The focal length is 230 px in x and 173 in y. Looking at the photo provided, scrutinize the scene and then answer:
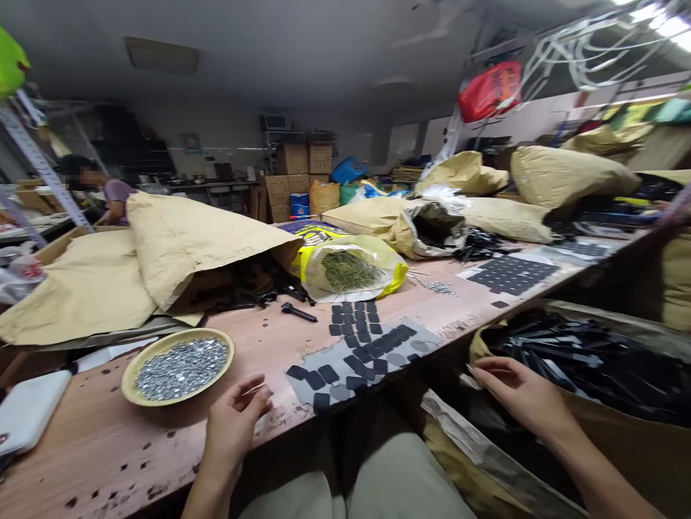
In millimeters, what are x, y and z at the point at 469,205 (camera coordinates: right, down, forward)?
(586, -349, 1228)

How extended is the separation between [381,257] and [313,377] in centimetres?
47.2

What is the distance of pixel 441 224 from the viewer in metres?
1.176

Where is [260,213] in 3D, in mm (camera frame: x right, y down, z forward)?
(-1101, -798, 2761)

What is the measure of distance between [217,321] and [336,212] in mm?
777

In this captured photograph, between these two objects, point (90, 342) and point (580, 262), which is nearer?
point (90, 342)

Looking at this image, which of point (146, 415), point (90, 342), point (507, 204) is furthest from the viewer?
point (507, 204)

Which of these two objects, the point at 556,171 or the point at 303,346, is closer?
the point at 303,346

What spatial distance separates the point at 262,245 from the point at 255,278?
0.178m

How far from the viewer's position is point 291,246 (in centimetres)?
65.7

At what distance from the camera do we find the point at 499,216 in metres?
1.197

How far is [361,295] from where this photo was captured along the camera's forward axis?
2.186ft

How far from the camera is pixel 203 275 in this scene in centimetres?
65.9

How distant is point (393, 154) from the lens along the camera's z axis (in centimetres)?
502.2

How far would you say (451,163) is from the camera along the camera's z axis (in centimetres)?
147.6

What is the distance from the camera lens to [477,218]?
1168 millimetres

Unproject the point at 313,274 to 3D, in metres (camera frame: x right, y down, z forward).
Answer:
(-0.093, 0.054, 0.611)

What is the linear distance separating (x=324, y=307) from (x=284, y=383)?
25.3 centimetres

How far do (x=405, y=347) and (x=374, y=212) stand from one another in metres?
0.682

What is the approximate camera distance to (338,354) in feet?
1.515

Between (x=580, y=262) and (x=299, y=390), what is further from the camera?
(x=580, y=262)

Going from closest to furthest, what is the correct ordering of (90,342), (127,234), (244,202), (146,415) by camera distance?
(146,415), (90,342), (127,234), (244,202)

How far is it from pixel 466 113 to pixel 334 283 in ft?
5.384
